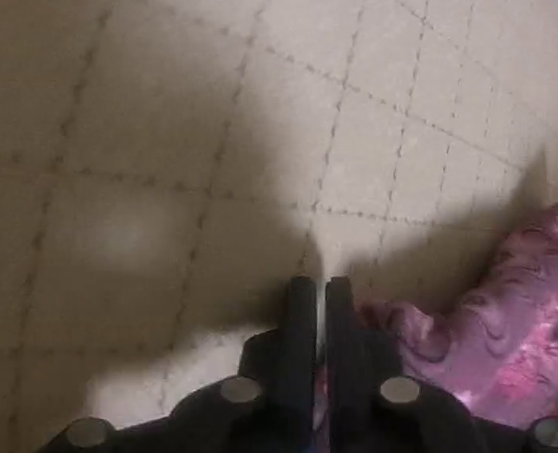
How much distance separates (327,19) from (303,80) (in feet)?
0.061

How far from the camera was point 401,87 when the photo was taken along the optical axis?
0.489ft

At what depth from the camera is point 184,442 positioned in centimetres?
7.0

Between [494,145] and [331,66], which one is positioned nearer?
[331,66]

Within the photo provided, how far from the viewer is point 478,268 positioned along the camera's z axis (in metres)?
0.218

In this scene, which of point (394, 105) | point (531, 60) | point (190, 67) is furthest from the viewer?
point (531, 60)

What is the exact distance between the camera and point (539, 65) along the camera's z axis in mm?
249

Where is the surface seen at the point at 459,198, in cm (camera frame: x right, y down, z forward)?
(7.3, -1.0, 19.1)

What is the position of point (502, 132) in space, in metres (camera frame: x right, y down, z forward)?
(0.104, -0.042, 0.212)

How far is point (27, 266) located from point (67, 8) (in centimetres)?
4.8

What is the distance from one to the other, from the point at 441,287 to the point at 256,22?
5.32 inches

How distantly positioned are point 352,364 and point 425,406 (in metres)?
0.022

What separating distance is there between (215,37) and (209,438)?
0.079m

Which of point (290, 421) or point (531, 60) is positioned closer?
point (290, 421)

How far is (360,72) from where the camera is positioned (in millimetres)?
134

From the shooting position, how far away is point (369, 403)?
0.085m

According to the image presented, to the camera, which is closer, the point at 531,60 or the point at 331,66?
the point at 331,66

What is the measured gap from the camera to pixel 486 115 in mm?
197

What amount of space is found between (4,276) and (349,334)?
0.072 metres

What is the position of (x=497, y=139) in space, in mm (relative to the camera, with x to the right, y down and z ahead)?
(100, -38, 209)

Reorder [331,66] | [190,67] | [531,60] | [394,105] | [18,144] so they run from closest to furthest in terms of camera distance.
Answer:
[18,144] → [190,67] → [331,66] → [394,105] → [531,60]

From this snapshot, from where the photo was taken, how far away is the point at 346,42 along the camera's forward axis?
12.8 cm

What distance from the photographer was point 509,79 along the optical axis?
0.212 meters
